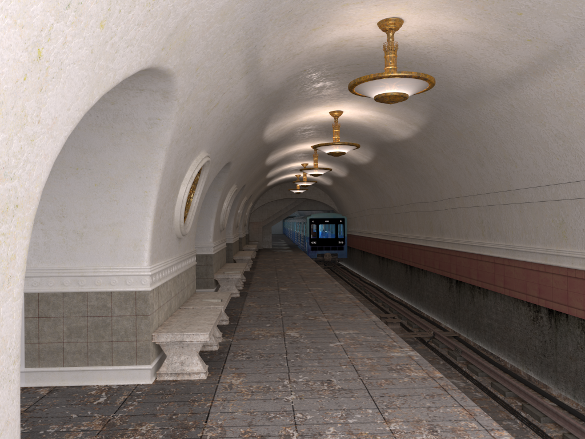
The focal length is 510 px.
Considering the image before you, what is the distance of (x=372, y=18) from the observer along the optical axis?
5.78m

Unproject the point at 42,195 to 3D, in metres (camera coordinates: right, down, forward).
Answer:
(-2.56, -0.25, 5.19)

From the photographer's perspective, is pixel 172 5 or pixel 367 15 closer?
pixel 172 5

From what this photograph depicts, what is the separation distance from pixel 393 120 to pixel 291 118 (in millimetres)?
2161

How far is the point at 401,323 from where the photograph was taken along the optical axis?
1357 centimetres

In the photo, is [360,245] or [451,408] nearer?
[451,408]

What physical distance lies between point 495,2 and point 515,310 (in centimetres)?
589

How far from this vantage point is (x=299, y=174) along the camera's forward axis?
25196 millimetres

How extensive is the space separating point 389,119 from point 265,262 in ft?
38.1

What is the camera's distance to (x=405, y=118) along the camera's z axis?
10.2m

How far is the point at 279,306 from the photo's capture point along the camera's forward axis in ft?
32.9

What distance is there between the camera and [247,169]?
13.4 m

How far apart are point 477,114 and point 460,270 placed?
455cm

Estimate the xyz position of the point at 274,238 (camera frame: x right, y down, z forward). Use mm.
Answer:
(-1794, 1907, 50494)

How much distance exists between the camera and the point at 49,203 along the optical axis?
5.23 meters

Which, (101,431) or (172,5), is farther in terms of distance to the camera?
(101,431)

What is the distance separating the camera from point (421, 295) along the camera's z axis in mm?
14835

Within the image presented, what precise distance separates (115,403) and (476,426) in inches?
126

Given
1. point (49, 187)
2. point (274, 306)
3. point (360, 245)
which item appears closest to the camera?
point (49, 187)

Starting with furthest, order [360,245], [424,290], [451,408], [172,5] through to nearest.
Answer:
1. [360,245]
2. [424,290]
3. [451,408]
4. [172,5]

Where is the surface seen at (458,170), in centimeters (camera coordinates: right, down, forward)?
(340, -101, 1039)

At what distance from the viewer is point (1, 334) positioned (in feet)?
7.91

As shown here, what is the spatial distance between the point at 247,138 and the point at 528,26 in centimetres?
532
